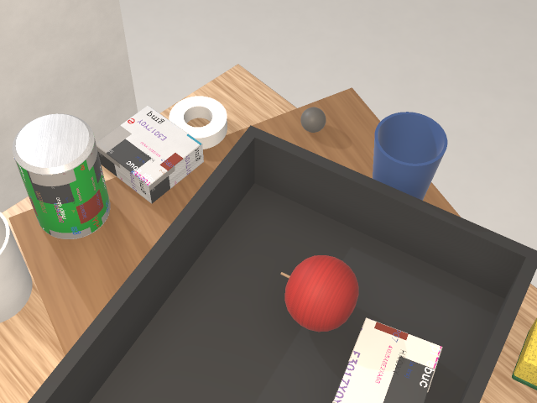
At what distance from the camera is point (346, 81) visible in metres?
2.052

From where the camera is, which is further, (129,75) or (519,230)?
(519,230)

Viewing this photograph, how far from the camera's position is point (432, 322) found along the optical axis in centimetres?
71.8

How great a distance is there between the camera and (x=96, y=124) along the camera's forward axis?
122.9 cm

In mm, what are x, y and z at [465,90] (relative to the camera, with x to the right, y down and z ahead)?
(520, -294, 2039)

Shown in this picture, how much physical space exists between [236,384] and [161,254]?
0.432ft

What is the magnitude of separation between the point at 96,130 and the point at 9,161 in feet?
0.505

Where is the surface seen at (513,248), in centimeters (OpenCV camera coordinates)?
(21.8, 4.1, 68.4)

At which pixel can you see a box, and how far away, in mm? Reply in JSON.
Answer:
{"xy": [149, 154], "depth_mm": 800}

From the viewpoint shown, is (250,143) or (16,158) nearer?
(16,158)

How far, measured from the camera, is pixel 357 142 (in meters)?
0.857

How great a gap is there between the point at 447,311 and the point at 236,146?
0.837ft

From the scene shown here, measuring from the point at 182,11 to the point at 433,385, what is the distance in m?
1.733

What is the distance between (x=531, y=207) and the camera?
180.7 cm

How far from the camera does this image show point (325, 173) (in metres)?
0.741

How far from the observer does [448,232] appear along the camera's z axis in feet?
2.326

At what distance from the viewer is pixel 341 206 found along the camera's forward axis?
2.513 feet

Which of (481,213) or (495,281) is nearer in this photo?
(495,281)
